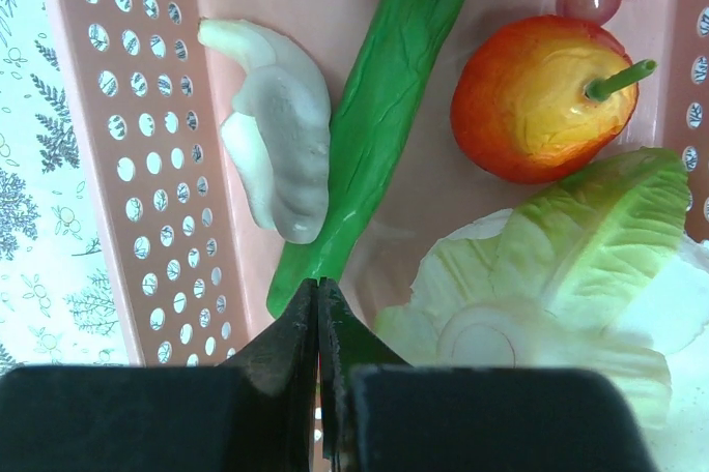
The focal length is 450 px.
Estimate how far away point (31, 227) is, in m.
0.272
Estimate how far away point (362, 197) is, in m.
0.187
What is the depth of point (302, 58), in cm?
19.2
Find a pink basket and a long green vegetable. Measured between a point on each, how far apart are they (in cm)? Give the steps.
Pink basket: pixel (150, 87), depth ≈ 17.1 cm
Long green vegetable: pixel (419, 6), depth ≈ 16.2 cm
Difference in the image plane ≈ 10.5 cm
Depth difference = 17.1 − 16.2 = 0.9 cm
Straight-line distance = √(difference in the image plane² + depth difference²) = √(10.5² + 0.9²) = 10.5 cm
